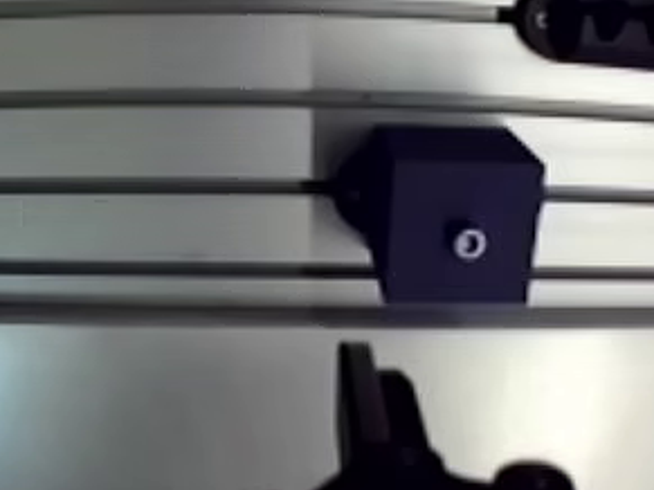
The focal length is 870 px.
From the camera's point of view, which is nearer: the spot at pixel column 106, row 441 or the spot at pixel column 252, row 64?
The spot at pixel column 252, row 64
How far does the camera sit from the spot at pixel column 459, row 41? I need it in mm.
About 448 mm
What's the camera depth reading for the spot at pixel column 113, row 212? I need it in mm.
About 470 mm
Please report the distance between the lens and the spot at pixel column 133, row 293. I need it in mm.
About 492 mm
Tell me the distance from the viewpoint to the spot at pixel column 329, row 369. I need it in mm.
About 508 mm
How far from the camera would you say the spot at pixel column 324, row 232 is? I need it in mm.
About 484 mm
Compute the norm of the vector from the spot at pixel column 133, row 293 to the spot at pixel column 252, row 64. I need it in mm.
About 151 mm
